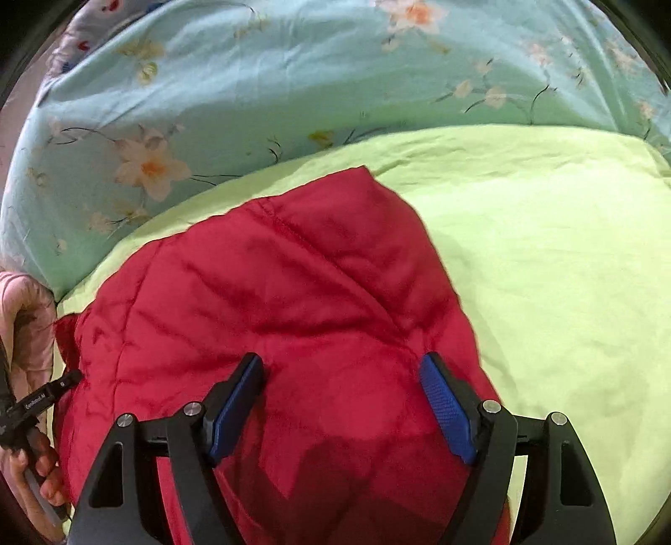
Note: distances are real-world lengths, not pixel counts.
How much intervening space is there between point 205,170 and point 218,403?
260 mm

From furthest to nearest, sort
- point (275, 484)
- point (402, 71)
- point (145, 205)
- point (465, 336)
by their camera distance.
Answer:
1. point (145, 205)
2. point (402, 71)
3. point (465, 336)
4. point (275, 484)

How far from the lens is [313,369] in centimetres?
11.4

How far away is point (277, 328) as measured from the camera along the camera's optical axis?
0.125 m

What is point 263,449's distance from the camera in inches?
3.71

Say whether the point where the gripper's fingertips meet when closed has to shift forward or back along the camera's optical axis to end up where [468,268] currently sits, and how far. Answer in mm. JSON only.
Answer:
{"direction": "forward", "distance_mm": 40}

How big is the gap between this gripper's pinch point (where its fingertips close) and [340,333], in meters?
0.016

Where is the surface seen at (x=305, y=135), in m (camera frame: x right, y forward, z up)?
(-0.035, 0.225, 0.151)

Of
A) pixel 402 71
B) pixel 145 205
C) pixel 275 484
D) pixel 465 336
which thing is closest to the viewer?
pixel 275 484

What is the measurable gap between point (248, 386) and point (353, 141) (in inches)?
9.48

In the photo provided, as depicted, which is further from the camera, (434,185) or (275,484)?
(434,185)

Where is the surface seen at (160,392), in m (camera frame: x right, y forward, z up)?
(-0.100, 0.110, -0.059)

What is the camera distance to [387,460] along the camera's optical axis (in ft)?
0.287

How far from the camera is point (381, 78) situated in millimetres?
179

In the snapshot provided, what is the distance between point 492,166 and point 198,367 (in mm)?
284

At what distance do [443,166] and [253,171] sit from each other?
0.199m

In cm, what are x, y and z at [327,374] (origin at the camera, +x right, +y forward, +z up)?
(-0.5, 11.2, -4.0)

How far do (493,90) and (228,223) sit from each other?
0.957ft

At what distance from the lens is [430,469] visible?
0.269 feet

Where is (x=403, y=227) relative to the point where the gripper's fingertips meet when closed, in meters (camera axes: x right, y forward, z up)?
(0.032, 0.001, 0.068)

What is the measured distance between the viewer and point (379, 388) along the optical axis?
0.106 meters

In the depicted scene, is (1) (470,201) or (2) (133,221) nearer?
(1) (470,201)

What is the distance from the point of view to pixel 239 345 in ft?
0.409

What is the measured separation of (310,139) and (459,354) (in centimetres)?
23.3

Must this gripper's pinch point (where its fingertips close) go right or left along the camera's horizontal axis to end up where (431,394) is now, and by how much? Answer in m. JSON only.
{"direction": "right", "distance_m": 0.036}

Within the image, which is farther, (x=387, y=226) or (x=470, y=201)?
(x=470, y=201)

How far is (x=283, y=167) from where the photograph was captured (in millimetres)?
248
